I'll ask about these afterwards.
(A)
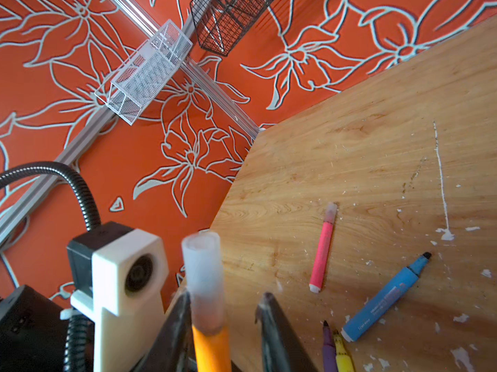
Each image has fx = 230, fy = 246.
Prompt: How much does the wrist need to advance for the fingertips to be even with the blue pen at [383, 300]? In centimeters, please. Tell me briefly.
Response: Estimated 9.9 cm.

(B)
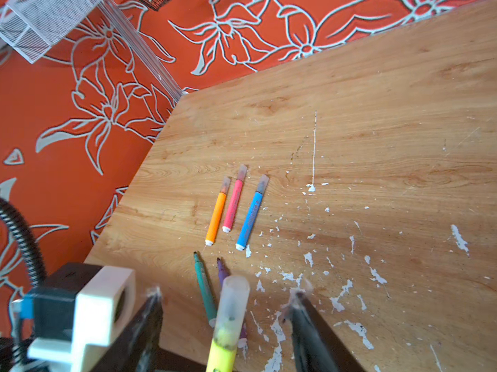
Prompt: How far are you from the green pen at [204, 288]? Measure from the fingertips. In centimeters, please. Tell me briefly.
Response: Close to 30.0 cm.

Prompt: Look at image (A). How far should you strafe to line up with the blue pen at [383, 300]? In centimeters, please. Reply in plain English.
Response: 16.9 cm right to line up with the blue pen at [383, 300].

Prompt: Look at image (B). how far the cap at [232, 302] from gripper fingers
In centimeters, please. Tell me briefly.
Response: roughly 3.7 cm

